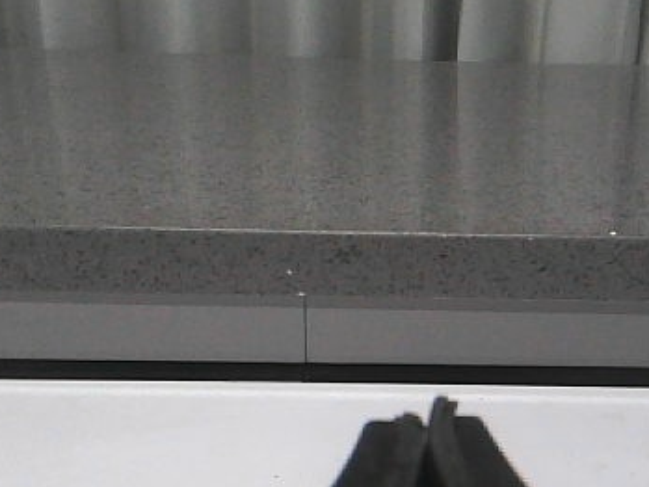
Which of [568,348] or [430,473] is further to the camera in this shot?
[568,348]

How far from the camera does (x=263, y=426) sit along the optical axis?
50.1cm

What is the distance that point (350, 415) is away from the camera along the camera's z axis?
508 mm

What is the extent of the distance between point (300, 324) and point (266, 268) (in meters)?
0.047

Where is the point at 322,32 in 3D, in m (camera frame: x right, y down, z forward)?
(-0.001, -0.252, 1.104)

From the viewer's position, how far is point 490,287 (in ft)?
1.670

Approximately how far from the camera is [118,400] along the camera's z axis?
0.533 metres

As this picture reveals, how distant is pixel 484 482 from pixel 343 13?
105.6 cm

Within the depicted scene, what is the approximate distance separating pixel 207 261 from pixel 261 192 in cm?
7.9

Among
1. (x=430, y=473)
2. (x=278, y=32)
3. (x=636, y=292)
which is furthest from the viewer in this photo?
(x=278, y=32)

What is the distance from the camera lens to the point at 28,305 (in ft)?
1.817

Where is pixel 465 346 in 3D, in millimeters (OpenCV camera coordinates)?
(85, 62, 541)

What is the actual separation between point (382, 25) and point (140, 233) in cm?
66.7

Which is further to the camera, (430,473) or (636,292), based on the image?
(636,292)

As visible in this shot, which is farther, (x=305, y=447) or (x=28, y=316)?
(x=28, y=316)

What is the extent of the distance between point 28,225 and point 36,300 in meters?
0.050

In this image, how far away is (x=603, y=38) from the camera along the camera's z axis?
3.460ft

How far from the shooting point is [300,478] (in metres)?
0.453

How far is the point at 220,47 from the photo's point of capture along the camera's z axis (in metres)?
1.146

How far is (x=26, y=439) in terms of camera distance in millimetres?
496

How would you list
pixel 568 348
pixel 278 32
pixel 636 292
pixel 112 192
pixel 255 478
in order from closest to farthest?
pixel 255 478, pixel 636 292, pixel 568 348, pixel 112 192, pixel 278 32

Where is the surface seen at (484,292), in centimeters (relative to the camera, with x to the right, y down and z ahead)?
(9.1, 2.8, 51.1)

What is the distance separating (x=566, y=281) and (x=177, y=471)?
0.232 m
